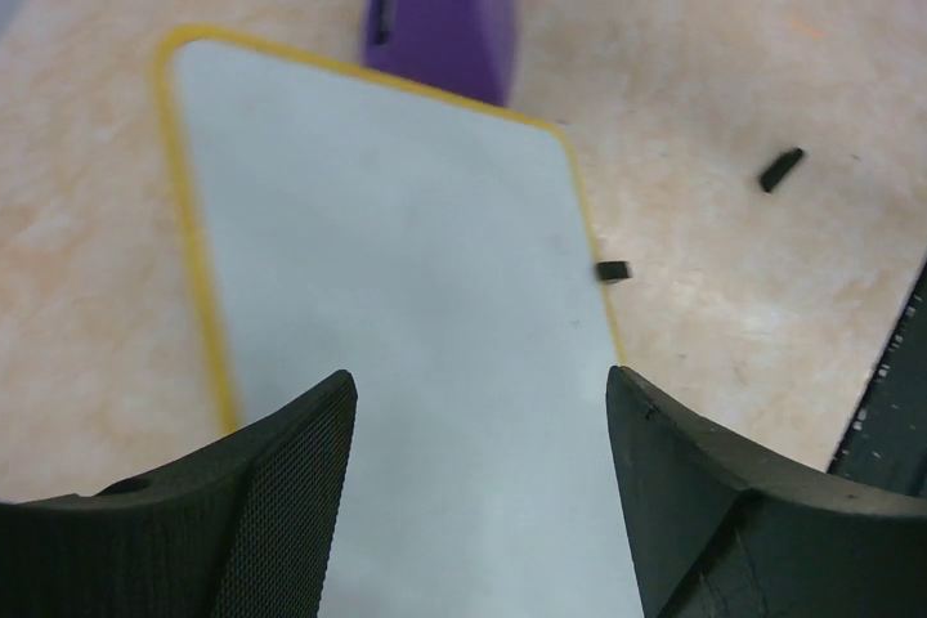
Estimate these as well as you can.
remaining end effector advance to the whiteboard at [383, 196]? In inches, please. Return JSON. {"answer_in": 4.6}
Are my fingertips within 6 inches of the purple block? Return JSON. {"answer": false}
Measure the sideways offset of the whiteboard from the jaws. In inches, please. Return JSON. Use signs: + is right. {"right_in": -1.7}
